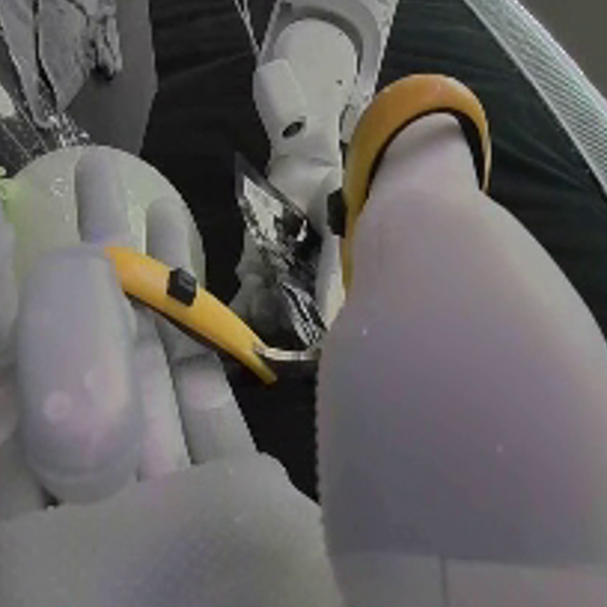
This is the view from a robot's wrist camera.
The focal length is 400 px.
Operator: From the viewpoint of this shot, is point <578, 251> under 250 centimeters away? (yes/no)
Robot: Yes
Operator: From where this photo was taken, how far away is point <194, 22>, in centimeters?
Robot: Approximately 150.7 centimeters
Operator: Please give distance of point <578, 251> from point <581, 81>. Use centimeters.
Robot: Approximately 69.5 centimeters
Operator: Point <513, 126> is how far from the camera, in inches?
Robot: Approximately 58.3 inches
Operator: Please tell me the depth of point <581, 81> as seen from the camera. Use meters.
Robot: Approximately 1.404 meters
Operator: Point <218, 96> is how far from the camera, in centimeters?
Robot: Approximately 125.6 centimeters
